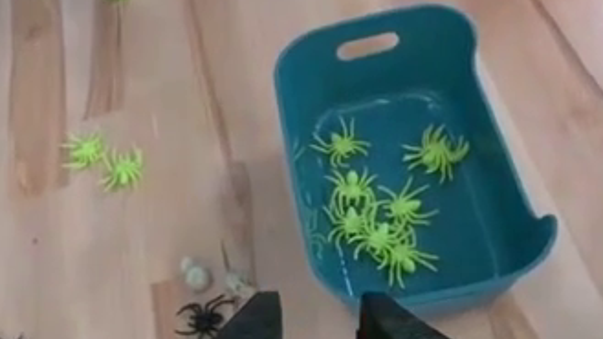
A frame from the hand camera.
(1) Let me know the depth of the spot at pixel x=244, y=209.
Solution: around 33.8 cm
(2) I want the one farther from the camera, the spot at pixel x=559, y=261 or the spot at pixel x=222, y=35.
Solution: the spot at pixel x=222, y=35
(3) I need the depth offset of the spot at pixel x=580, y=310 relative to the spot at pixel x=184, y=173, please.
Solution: around -7.7 cm
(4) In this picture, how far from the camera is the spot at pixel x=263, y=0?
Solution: around 42.3 cm
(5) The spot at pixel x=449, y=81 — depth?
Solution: around 33.7 cm
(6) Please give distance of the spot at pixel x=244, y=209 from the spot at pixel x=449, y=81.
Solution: around 13.4 cm
